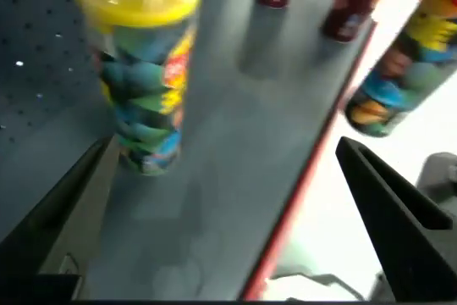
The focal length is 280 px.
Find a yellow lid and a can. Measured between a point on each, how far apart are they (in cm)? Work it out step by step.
Yellow lid: at (127, 13), depth ~ 14.1 cm
Can: at (435, 45), depth ~ 24.0 cm
Difference in the image plane ~ 24.1 cm
Depth difference = 24.0 - 14.1 = 9.9 cm
Distance = sqrt(difference in the image plane**2 + depth difference**2) = sqrt(24.1**2 + 9.9**2) = 26.1 cm
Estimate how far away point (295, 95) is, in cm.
39.8
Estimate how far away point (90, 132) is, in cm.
33.5
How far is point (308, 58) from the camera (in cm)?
44.0
